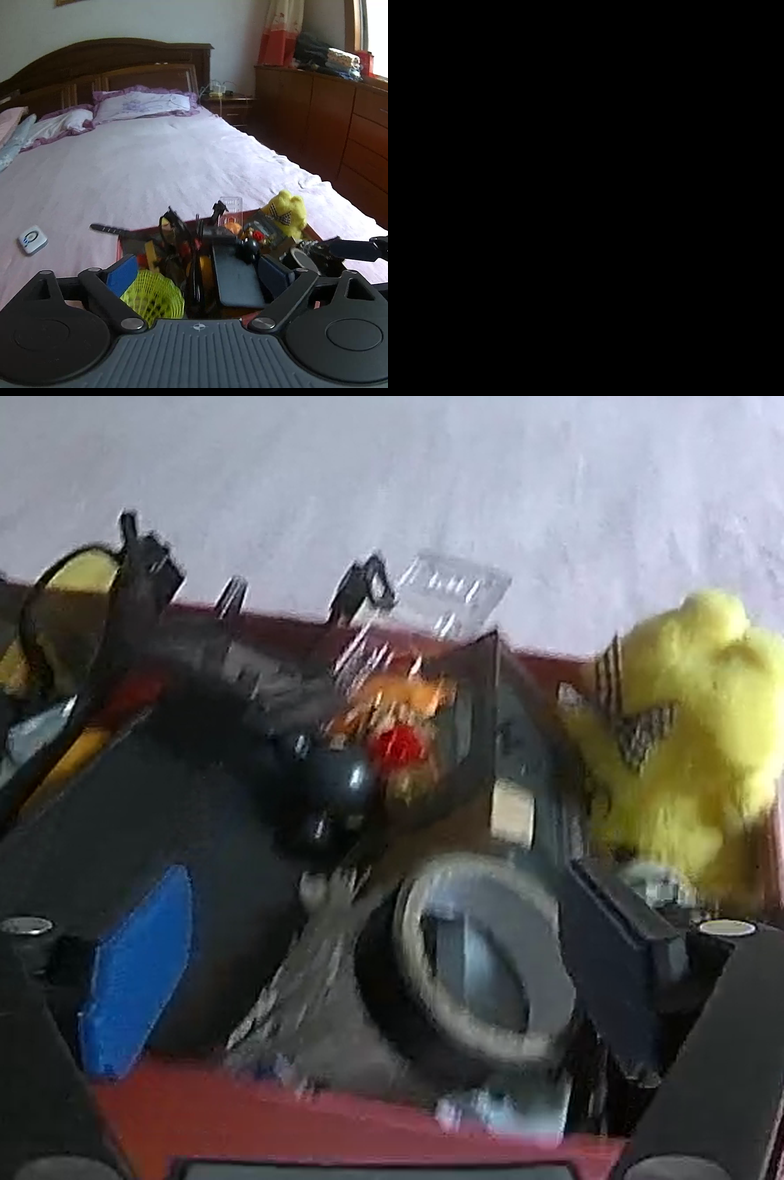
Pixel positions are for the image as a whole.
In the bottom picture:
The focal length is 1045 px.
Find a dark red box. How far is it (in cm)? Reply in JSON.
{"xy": [339, 1112], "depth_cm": 18.4}
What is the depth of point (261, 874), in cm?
23.5
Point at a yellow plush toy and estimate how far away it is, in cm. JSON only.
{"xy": [695, 742], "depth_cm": 25.6}
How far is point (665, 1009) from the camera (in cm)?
9.1
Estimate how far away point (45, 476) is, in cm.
64.4
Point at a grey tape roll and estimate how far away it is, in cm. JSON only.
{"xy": [479, 972], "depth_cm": 19.0}
